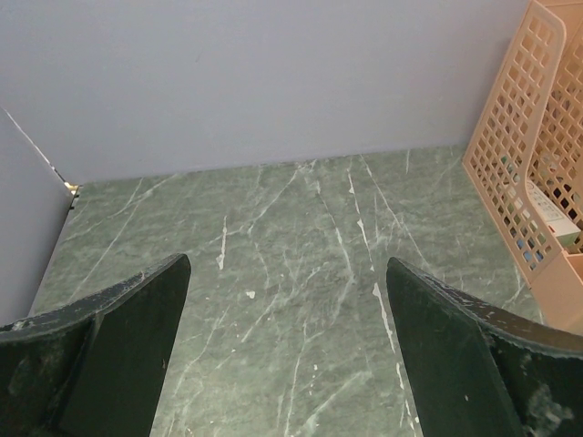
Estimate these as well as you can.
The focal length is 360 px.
nearer to lens (the surface at (307, 188) / the surface at (36, 358)): the surface at (36, 358)
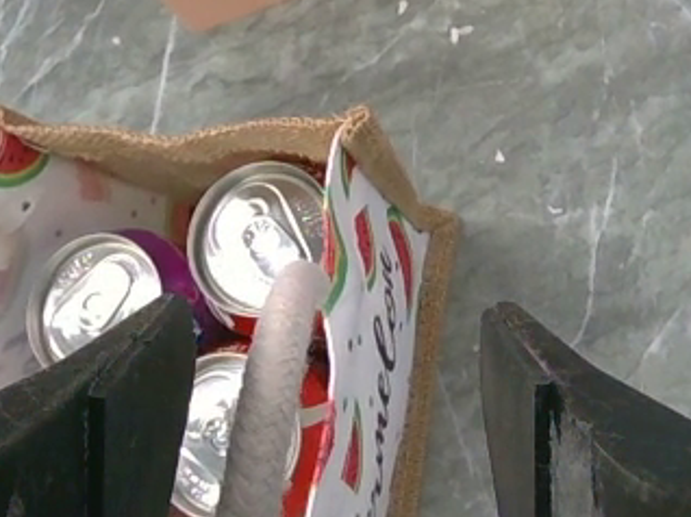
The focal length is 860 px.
nearer to lens (the surface at (281, 324) / the surface at (120, 120)): the surface at (281, 324)
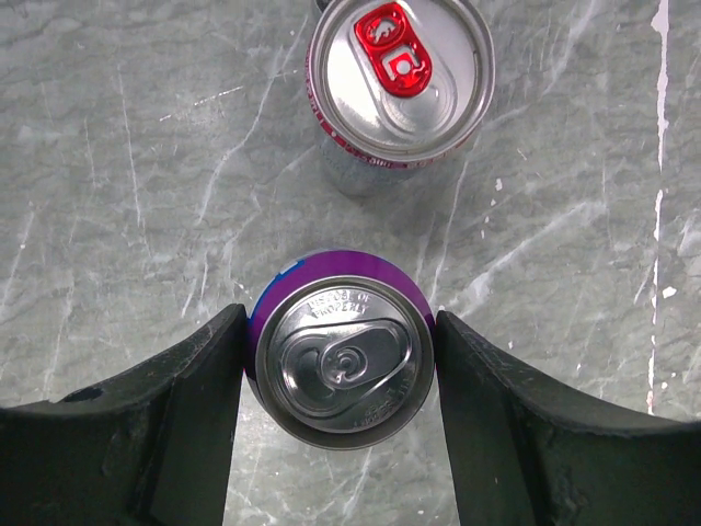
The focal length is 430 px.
nearer to lens (the surface at (446, 67) / the surface at (571, 168)): the surface at (446, 67)
